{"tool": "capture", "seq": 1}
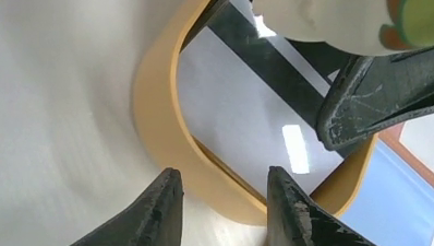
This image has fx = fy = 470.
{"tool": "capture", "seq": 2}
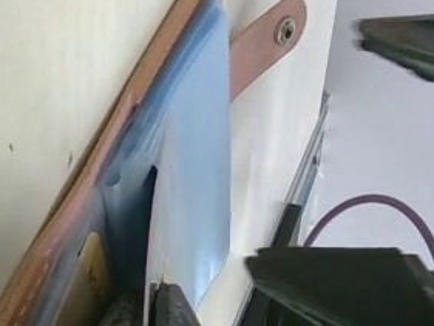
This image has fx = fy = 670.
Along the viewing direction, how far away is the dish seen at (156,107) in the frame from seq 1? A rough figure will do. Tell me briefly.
Its depth is about 0.17 m.
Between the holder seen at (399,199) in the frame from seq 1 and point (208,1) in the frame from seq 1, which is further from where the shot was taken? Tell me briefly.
It's the holder seen at (399,199) in the frame from seq 1.
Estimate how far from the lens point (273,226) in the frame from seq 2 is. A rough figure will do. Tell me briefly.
Its depth is about 0.44 m.
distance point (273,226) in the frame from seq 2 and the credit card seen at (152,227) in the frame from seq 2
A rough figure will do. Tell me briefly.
0.29 m or so.
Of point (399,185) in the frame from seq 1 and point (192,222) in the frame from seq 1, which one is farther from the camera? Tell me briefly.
Point (399,185) in the frame from seq 1 lies farther out.
